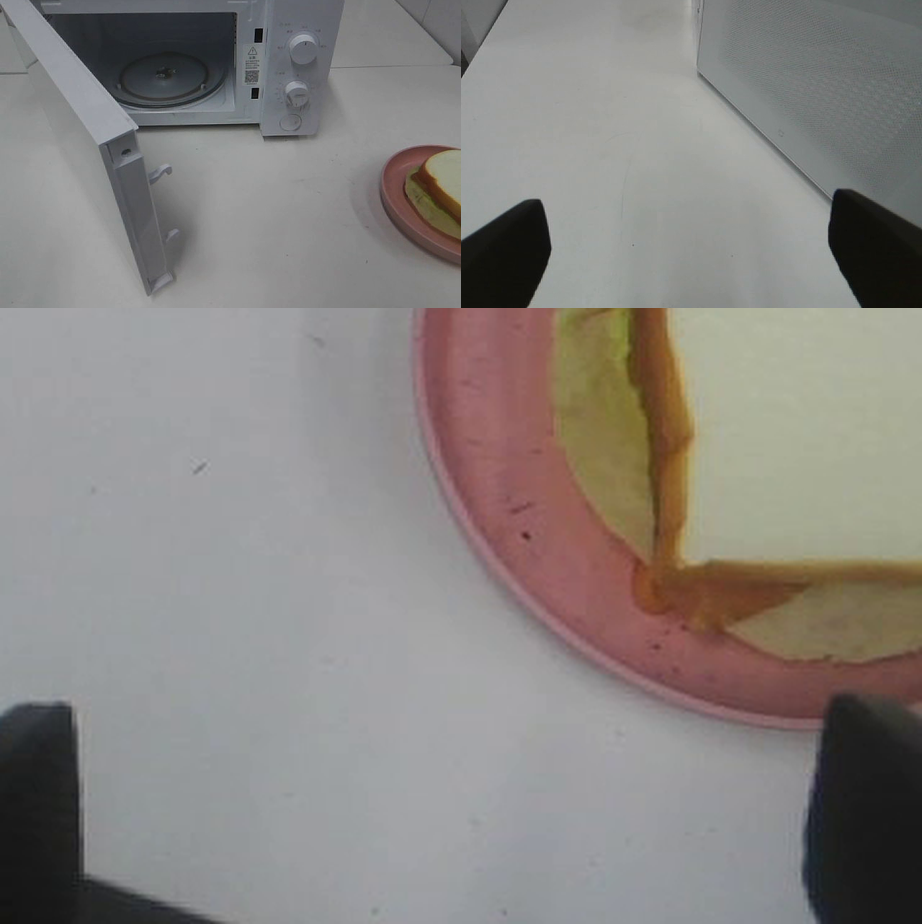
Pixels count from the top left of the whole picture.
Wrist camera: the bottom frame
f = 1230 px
Is the target, the sandwich located at (846, 366), left or right of where the fingers are? right
What distance along the pointing axis separates the jaws from the sandwich located at (846, 366) (centimetres)? 21.8
